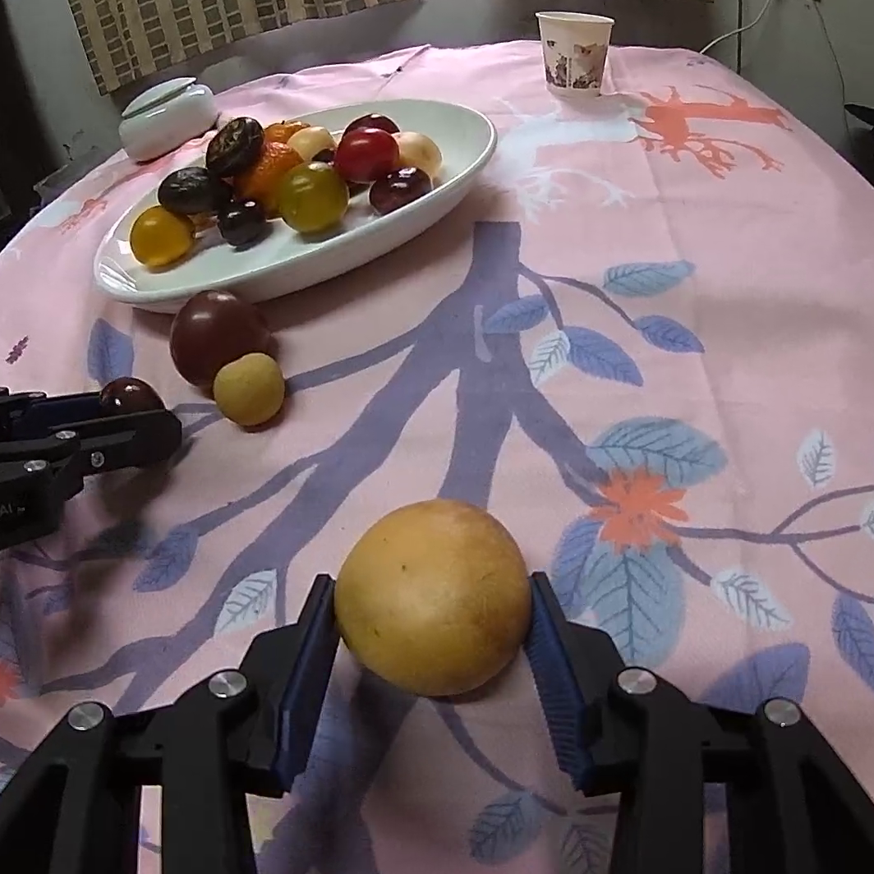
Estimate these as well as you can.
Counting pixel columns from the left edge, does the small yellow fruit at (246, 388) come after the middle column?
no
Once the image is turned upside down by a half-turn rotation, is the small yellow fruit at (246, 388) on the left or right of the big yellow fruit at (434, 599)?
right
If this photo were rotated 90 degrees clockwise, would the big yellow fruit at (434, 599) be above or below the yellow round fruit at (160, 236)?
below
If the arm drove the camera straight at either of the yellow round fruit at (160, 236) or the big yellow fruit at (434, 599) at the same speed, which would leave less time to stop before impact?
the big yellow fruit
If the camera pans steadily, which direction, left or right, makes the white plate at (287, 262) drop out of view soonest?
right
